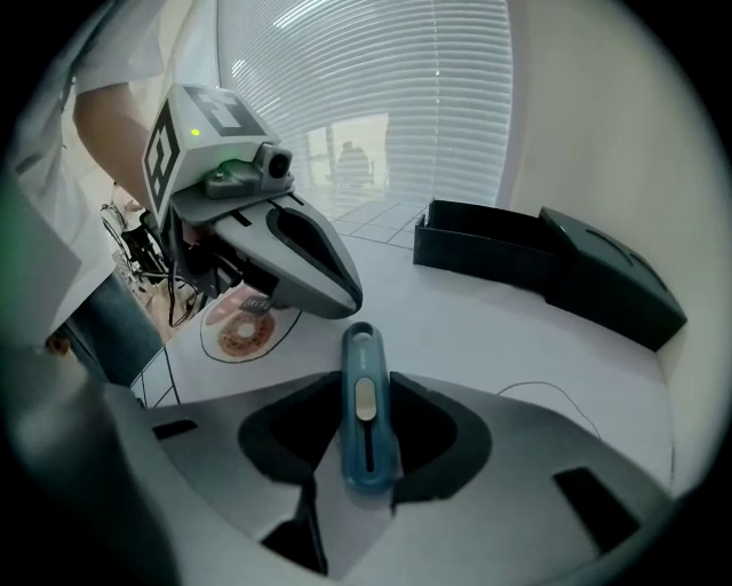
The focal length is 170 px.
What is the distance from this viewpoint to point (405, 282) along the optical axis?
17.9 centimetres

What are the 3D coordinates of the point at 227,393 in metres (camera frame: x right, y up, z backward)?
(-0.114, -0.085, -0.106)

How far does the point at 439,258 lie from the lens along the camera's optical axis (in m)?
0.178

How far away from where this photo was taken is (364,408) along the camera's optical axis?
8.9 centimetres

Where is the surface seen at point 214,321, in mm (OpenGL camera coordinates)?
(-179, -36, -164)

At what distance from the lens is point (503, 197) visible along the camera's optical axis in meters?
0.266

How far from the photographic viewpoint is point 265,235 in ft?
0.300

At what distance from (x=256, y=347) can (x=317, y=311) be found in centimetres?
7.9

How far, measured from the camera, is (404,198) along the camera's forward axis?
1.336ft

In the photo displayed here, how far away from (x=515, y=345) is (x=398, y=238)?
0.196 m

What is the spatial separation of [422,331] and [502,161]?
377 millimetres

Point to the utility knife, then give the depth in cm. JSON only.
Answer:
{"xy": [364, 413], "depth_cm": 8.7}

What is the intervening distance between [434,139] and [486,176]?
0.137 meters

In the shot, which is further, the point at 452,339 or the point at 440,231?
the point at 440,231

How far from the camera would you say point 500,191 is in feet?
0.872

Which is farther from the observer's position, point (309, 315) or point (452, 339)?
point (309, 315)

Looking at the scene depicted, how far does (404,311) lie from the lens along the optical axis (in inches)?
5.96

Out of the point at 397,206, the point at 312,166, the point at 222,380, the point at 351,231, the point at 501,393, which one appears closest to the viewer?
the point at 501,393
